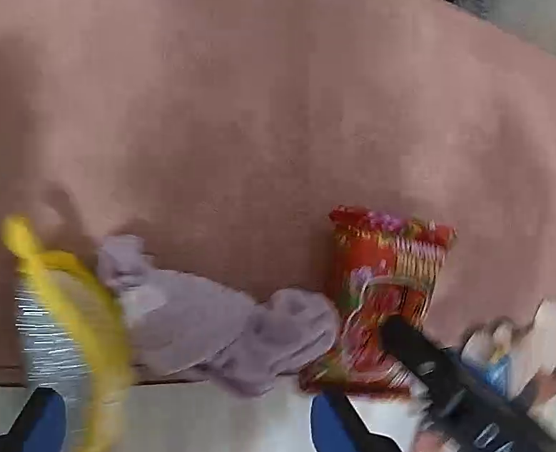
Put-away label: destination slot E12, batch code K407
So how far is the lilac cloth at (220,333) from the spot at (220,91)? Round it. Approximately 0.13 meters.
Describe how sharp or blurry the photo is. Blurry, with motion blur
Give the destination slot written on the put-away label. E12
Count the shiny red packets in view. One
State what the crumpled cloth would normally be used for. Wiping or drying things
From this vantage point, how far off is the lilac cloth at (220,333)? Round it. 0.22 meters from the camera.
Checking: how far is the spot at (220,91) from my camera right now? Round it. Roughly 0.22 meters.
